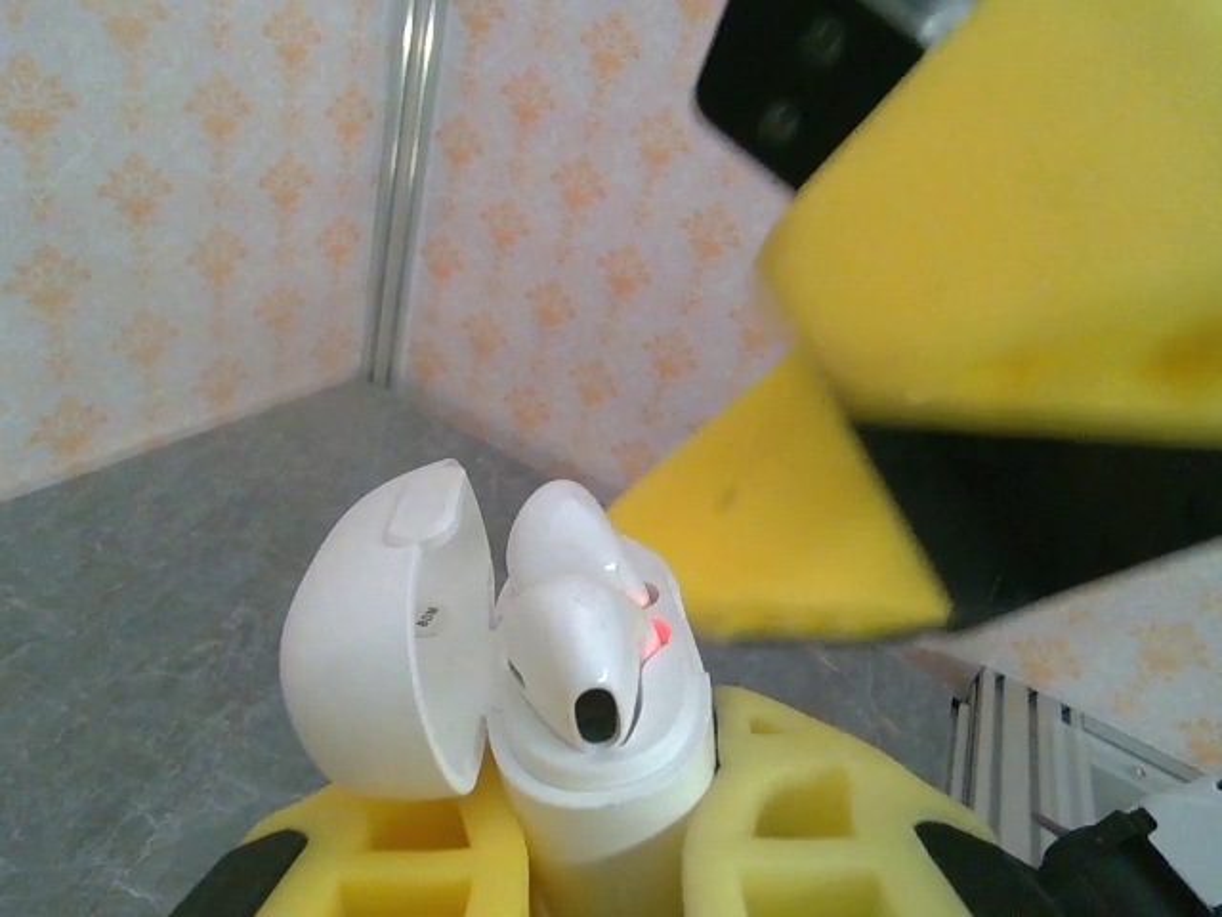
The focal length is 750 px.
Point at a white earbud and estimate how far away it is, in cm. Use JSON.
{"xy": [569, 631], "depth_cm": 6.3}
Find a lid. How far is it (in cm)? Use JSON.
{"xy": [384, 644], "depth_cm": 6.1}
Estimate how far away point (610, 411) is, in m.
0.800
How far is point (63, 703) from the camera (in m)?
0.443
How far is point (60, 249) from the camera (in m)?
0.547
